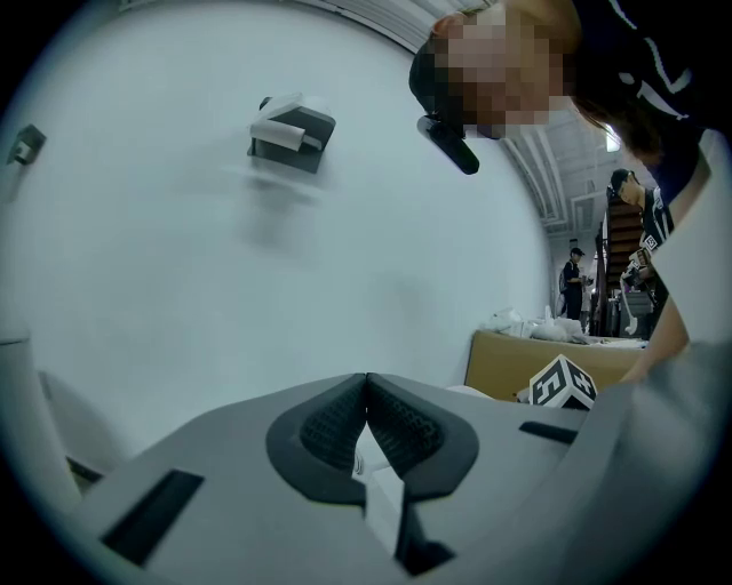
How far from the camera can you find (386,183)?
0.48 m

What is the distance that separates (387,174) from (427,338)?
21.75 inches

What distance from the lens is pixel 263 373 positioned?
0.33 metres

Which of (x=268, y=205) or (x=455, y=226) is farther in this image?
(x=455, y=226)

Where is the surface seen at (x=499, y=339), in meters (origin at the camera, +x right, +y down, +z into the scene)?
(0.534, 0.201, 0.588)

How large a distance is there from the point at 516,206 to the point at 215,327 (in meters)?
1.90

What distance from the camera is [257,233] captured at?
1.079 ft

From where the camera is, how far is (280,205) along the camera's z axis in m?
0.35

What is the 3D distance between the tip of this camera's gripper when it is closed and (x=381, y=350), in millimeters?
379

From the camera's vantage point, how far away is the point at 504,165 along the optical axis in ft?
3.54

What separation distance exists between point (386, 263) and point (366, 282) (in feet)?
0.27

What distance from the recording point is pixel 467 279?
660 millimetres

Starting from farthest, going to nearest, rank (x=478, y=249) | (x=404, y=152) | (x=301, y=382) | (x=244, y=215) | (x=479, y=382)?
(x=478, y=249) > (x=479, y=382) > (x=404, y=152) > (x=301, y=382) > (x=244, y=215)

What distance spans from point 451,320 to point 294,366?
1.799 feet

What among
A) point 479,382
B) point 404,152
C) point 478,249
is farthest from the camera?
point 478,249

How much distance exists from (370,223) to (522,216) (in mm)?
1582

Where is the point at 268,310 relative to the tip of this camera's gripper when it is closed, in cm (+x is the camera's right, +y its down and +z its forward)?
(-22.1, -1.1, 23.0)

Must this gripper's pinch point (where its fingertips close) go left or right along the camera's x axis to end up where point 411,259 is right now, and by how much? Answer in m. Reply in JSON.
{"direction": "right", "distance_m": 0.126}

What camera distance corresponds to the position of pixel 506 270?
34.38 inches

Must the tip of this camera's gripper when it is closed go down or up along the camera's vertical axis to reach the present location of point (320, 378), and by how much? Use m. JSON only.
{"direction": "down", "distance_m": 0.163}

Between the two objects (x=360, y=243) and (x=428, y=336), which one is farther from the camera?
(x=428, y=336)

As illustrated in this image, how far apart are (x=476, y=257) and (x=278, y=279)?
78.0 cm

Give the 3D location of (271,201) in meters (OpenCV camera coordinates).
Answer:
(-0.219, -0.204, 0.339)

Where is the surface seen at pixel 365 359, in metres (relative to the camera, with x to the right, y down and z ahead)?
(-0.006, 0.186, 0.447)

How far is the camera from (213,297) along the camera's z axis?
0.939ft

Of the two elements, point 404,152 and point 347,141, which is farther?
point 404,152

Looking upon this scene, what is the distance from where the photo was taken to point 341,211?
416mm
